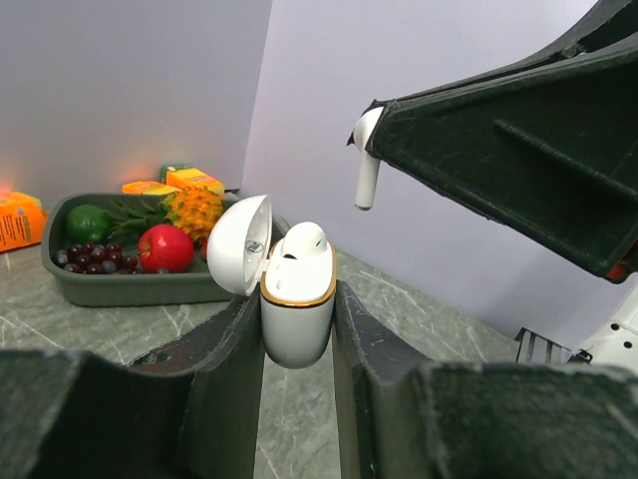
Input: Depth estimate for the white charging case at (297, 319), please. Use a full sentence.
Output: Looking through the camera, the white charging case at (297, 319) is about 11.2 centimeters away.
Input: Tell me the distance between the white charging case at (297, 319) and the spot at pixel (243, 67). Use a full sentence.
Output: distance from the white charging case at (297, 319) to the spot at pixel (243, 67) is roughly 84.0 centimeters
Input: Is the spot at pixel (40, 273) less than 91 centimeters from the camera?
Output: yes
